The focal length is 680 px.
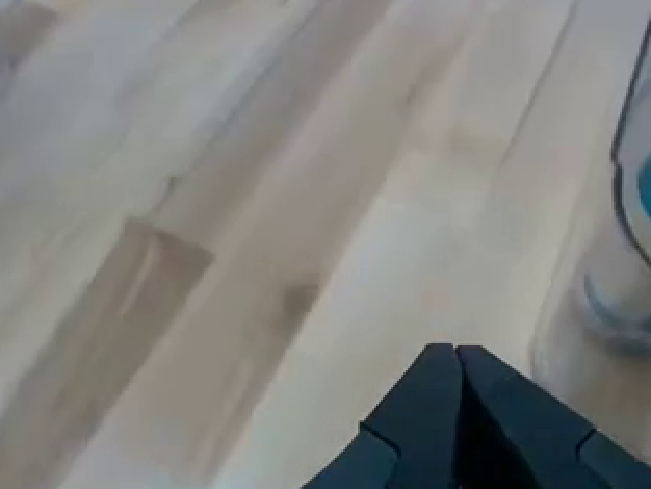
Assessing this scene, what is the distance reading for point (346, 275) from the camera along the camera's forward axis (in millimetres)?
269

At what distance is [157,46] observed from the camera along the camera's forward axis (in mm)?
332

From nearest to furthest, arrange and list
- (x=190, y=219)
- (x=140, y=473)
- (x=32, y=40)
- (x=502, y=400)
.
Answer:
1. (x=502, y=400)
2. (x=140, y=473)
3. (x=190, y=219)
4. (x=32, y=40)

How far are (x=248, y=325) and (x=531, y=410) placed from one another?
18.7 cm

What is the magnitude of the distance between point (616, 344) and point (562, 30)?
190mm

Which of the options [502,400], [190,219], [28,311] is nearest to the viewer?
[502,400]

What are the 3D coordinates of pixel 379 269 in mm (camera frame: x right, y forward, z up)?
(22, 272, -10)

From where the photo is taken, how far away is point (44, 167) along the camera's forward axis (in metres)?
0.290

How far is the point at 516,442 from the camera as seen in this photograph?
6.9 cm

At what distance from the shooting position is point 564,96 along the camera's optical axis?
0.331m

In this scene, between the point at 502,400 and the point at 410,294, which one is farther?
the point at 410,294

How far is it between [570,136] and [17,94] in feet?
0.833

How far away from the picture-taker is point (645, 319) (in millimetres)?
229

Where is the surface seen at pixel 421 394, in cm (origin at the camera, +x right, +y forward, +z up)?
(1.2, 8.3, -1.9)

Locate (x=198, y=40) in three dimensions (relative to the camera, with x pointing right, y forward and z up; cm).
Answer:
(-6.1, 33.7, 9.9)

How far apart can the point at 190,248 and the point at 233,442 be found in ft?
0.263

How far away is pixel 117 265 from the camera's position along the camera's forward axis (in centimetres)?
26.7

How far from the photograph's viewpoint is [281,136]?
307 millimetres

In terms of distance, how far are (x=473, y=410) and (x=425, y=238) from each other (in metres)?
0.202

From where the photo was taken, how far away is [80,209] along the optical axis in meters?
0.280

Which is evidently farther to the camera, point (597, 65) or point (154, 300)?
point (597, 65)

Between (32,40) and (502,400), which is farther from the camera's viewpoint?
(32,40)

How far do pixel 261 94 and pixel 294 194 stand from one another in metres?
0.059
